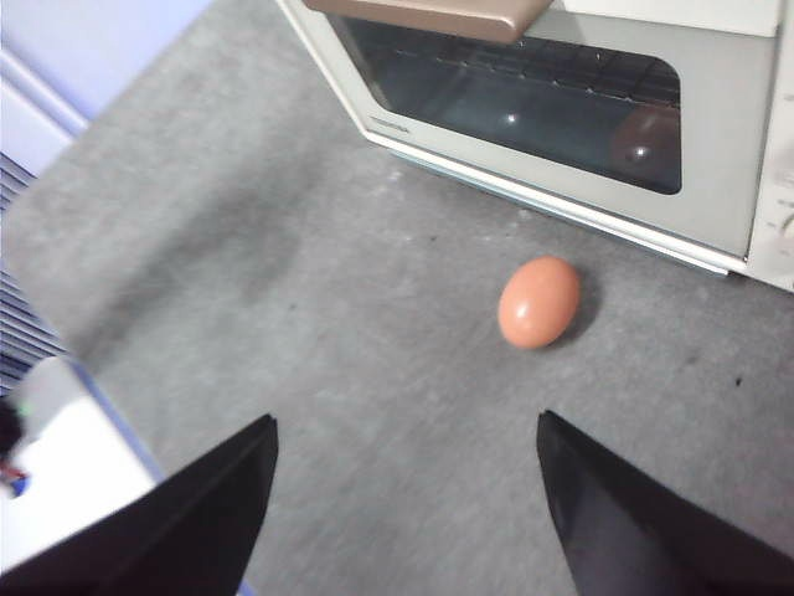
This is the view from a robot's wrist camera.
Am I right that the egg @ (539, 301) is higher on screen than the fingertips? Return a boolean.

True.

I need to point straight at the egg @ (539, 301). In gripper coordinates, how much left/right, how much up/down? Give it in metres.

It's 0.075 m to the right and 0.046 m down in the gripper's frame.

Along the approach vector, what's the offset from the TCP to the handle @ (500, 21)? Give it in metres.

0.131 m in the pointing direction.

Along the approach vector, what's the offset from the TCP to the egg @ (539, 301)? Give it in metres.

0.193 m in the pointing direction.

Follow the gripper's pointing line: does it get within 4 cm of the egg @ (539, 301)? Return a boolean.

False

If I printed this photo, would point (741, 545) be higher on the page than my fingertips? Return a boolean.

False.

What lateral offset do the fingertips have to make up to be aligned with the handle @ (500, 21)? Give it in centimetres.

Should be 3.5 cm to the right.

